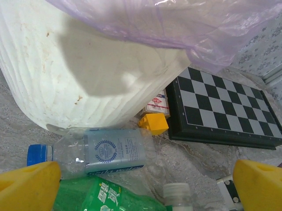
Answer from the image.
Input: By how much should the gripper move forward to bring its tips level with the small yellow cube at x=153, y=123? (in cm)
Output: About 19 centimeters.
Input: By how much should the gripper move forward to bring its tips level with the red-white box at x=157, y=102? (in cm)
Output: About 25 centimeters.
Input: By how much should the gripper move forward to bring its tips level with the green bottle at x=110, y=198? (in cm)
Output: About 6 centimeters.
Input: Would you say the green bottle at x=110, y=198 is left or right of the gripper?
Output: Left.
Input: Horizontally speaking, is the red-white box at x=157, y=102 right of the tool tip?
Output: Yes.
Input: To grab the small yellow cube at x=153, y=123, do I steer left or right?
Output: Right.
